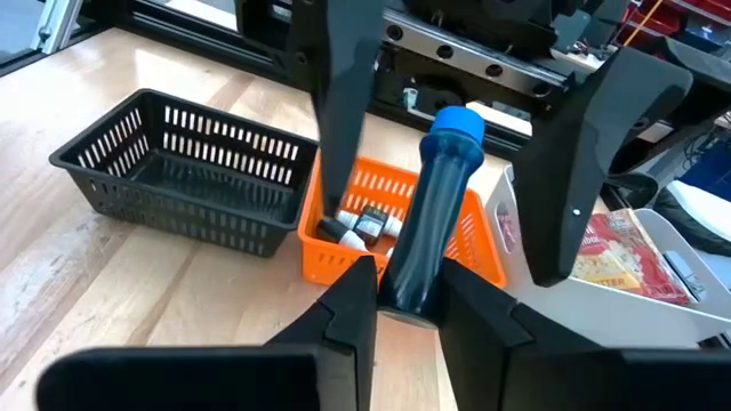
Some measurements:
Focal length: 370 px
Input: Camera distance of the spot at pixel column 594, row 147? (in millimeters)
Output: Looks like 108 mm.
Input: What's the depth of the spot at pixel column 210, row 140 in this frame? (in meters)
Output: It's about 0.316 m away.
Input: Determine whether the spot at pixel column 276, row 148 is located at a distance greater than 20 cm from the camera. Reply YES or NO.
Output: YES.
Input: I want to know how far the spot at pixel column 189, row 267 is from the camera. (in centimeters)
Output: Close to 25.1 cm.
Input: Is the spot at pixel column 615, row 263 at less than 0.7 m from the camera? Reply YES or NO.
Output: YES.
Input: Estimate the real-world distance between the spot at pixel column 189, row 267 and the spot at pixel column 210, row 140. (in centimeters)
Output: approx 11.9 cm
